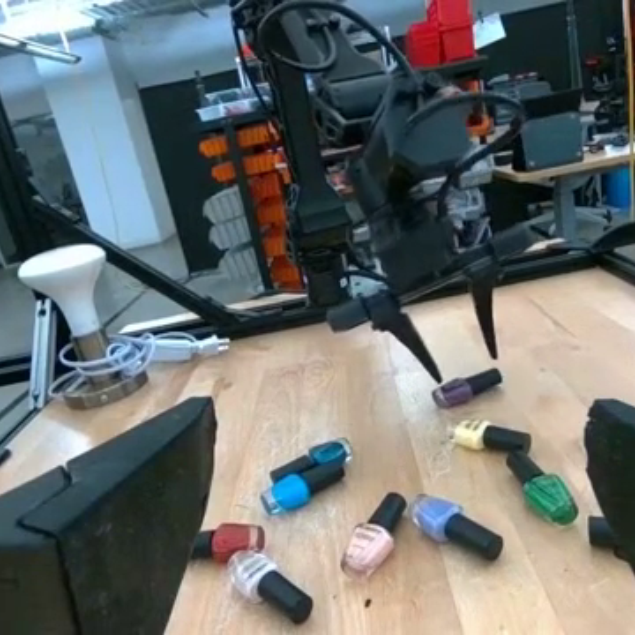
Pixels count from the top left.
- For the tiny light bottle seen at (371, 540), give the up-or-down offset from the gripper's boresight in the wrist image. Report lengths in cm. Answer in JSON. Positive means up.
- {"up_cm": -18.3}
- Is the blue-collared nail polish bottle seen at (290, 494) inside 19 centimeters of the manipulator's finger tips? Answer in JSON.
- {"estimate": false}
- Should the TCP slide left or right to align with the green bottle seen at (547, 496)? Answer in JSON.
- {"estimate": "right"}
